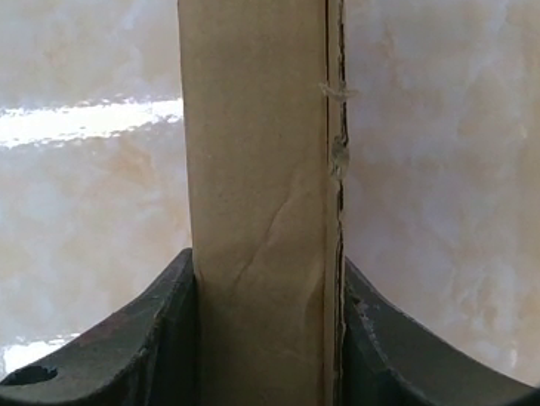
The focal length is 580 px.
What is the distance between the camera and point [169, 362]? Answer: Approximately 95 mm.
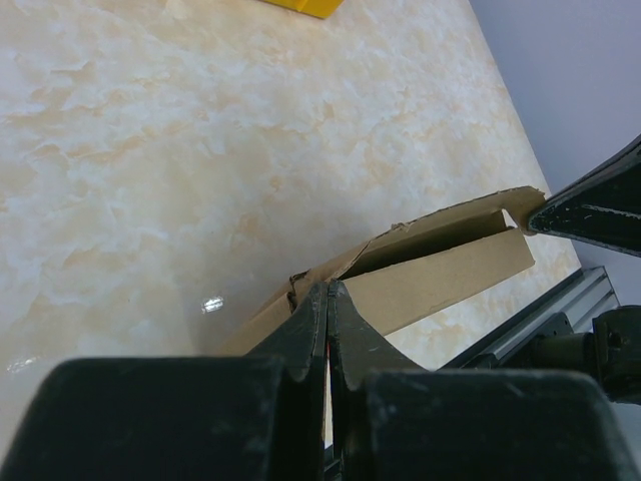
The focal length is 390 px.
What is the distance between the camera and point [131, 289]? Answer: Approximately 244 mm.
